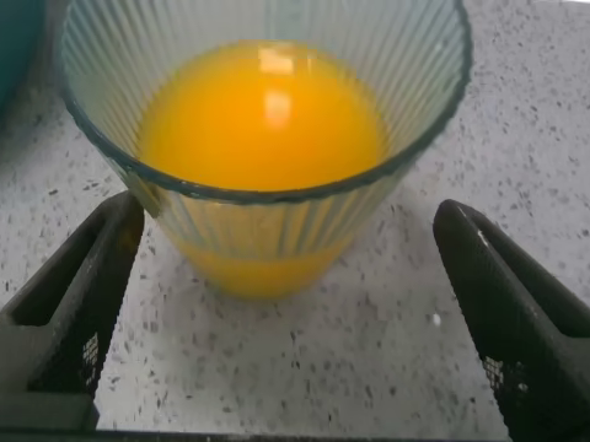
* **depth diff the spot at pixel [462, 135] - the spot at pixel [445, 65]:** 12.0 centimeters
* **the spot at pixel [235, 251] observed depth:** 9.6 centimeters
* **the spot at pixel [26, 407] depth estimate:** 5.8 centimeters
